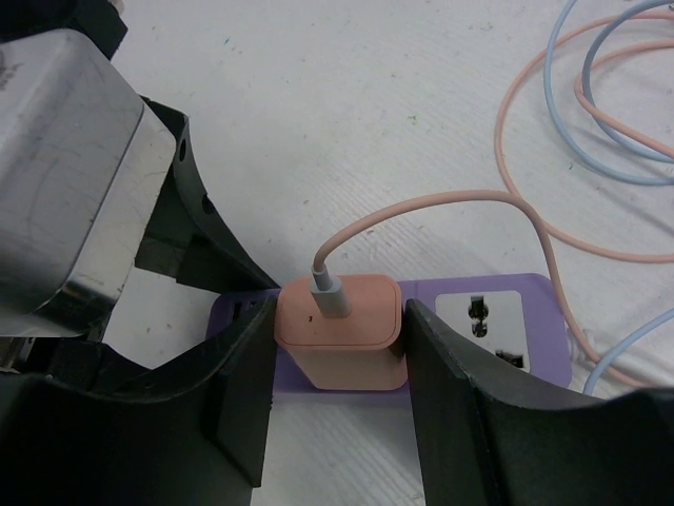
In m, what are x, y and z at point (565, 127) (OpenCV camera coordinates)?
(0.110, -0.067, 0.206)

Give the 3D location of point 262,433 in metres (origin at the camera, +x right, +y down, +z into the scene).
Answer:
(-0.023, 0.049, 0.115)

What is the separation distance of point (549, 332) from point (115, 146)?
153 mm

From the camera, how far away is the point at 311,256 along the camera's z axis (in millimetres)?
231

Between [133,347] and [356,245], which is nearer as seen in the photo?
[356,245]

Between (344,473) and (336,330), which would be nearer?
(336,330)

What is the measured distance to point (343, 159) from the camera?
0.240m

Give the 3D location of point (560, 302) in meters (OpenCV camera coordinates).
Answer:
(0.085, 0.017, 0.163)

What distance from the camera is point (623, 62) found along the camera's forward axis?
205mm

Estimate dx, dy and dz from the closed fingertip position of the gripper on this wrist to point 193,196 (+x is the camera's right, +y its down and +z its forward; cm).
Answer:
(-5.5, -4.1, 0.4)

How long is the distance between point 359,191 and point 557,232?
0.103 m

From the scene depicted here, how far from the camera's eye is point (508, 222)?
0.203m

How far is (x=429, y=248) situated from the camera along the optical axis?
8.33 inches

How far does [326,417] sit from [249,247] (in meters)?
0.106

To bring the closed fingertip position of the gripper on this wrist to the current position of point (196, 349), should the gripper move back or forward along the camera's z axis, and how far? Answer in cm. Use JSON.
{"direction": "back", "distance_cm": 5.3}

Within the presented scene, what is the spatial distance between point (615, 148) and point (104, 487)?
23.1 cm

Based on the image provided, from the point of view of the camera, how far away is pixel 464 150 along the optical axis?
0.219 m

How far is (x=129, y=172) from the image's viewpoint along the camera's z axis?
6.4cm

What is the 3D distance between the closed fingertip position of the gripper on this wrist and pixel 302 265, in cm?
8.6

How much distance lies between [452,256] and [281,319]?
0.341 feet

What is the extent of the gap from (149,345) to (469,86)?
239 mm

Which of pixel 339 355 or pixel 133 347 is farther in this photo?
pixel 133 347

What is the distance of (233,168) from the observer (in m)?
0.264

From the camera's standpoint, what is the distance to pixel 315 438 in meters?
0.204

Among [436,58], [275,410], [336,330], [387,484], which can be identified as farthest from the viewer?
[436,58]

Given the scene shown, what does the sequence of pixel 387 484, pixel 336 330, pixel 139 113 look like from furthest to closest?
pixel 387 484 → pixel 336 330 → pixel 139 113

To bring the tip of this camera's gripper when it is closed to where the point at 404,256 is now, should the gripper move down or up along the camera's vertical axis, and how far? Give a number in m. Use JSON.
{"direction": "up", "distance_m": 0.019}
